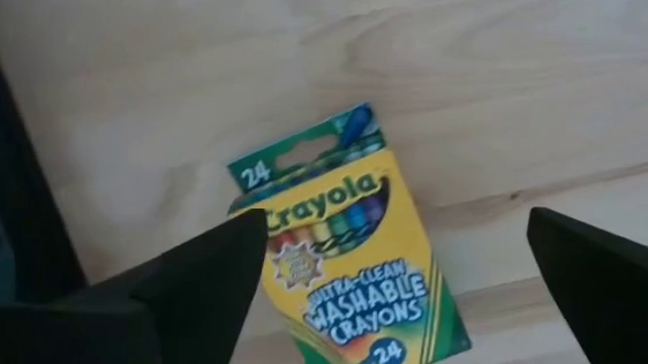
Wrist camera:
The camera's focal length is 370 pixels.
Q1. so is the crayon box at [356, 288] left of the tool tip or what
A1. Yep.

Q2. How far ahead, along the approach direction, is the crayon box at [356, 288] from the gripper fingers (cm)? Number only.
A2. 3.6

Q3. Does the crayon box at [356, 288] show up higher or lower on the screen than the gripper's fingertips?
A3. Lower.

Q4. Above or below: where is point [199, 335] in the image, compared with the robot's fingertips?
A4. Below.

